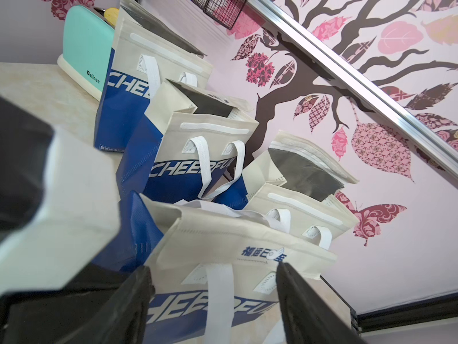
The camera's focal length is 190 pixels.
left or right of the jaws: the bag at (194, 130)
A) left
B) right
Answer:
A
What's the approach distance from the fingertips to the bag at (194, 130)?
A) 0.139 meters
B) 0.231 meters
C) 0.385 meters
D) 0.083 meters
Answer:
B
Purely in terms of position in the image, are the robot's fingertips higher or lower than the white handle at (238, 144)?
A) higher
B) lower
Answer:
B
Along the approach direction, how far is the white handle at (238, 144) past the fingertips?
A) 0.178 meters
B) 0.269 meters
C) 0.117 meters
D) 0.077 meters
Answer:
B
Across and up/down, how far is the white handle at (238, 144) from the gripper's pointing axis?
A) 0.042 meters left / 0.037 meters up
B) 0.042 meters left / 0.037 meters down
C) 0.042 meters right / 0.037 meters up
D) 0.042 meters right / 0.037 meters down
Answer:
D
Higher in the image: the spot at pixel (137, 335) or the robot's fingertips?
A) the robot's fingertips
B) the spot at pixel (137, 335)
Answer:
A
